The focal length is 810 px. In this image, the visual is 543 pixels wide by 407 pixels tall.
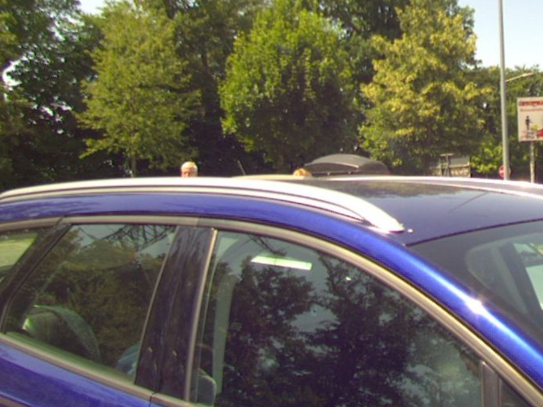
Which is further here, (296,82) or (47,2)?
(47,2)

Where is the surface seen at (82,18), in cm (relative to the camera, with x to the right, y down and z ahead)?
(-1097, -1076, 4971)

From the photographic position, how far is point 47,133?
40627mm

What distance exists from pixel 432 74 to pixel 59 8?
88.1 ft

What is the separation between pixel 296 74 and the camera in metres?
34.7

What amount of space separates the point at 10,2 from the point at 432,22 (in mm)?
21138

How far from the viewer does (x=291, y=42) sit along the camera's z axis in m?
35.5

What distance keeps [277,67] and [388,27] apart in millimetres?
39668

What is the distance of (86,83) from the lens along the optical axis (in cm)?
4035

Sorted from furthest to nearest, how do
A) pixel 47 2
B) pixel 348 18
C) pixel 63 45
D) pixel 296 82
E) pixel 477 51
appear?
1. pixel 348 18
2. pixel 47 2
3. pixel 63 45
4. pixel 296 82
5. pixel 477 51

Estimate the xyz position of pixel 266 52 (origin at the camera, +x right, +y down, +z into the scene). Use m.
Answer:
(-0.10, -6.47, 35.62)

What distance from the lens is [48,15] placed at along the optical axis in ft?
148

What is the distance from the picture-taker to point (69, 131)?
39.7m

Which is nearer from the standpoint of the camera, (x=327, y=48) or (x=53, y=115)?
(x=327, y=48)

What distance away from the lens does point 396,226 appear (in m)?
2.56

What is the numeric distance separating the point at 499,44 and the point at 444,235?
83.1 ft

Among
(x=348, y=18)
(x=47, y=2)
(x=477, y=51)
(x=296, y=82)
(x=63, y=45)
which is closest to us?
(x=477, y=51)

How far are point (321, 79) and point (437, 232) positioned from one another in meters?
32.8

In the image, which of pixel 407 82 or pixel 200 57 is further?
pixel 200 57

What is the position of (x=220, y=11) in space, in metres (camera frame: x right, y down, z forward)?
(-2.99, -11.52, 50.43)

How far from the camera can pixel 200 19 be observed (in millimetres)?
48302

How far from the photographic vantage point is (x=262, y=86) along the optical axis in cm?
3536

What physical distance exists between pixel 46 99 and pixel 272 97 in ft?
37.6
